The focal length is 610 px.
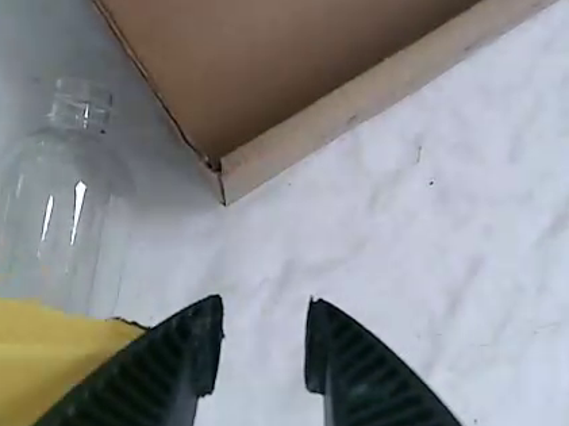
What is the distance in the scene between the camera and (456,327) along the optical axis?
0.226 meters

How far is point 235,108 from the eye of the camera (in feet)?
0.762

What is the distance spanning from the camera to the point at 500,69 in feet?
0.811

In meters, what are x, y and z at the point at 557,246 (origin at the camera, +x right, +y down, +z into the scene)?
(0.104, 0.013, 0.235)

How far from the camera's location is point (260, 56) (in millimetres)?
237

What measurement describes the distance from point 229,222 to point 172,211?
0.070ft

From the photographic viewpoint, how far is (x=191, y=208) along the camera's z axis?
8.89 inches

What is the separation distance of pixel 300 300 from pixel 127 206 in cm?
7.3

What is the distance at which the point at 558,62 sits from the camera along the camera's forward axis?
250mm

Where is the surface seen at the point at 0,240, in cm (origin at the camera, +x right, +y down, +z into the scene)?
(-10.2, 1.0, 21.8)

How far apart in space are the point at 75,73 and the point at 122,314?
9.3 cm

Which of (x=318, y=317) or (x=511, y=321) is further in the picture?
(x=511, y=321)

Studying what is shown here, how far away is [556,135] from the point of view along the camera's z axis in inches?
9.62

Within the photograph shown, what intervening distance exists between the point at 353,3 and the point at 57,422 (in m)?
0.200

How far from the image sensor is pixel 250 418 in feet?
0.699

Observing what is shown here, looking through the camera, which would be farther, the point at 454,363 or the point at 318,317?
the point at 454,363

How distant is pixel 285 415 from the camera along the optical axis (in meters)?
0.214

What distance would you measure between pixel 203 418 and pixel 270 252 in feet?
0.212

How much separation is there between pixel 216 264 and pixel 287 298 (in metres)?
0.029

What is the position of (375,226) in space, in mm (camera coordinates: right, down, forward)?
(34, 5, 231)
